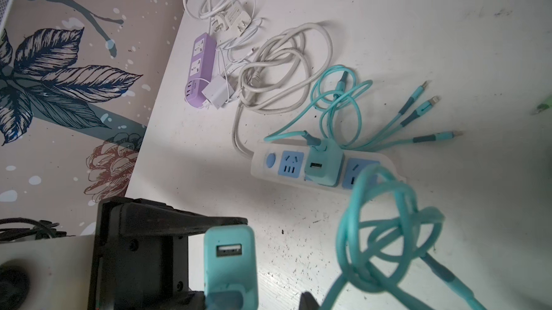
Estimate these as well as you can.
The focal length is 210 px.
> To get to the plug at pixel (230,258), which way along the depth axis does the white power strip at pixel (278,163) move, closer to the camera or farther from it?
closer
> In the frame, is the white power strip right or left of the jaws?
right
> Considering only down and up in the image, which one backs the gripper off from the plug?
down
